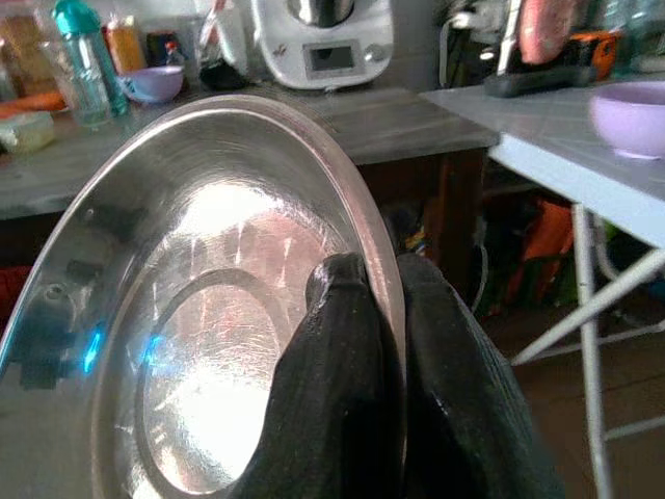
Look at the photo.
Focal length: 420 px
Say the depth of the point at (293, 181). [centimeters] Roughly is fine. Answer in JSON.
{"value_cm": 13}
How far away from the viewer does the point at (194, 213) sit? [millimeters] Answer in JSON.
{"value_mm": 163}
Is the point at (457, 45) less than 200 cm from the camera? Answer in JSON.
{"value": true}
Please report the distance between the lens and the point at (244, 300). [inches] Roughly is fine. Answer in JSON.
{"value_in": 6}
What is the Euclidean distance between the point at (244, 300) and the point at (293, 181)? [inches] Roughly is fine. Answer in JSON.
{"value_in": 2}
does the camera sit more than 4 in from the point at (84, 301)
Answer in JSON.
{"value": true}
